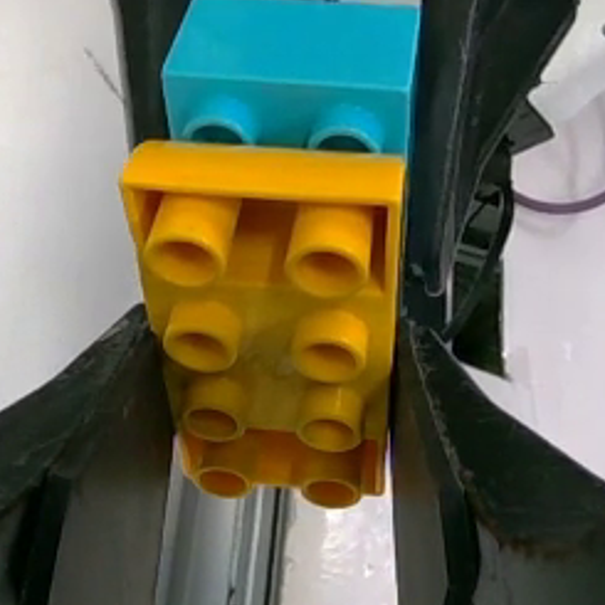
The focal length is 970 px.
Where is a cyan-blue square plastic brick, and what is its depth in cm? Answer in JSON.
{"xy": [262, 72], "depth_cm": 12.1}
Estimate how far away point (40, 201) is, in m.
0.508
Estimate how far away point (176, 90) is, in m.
0.123
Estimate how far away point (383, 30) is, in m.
0.127
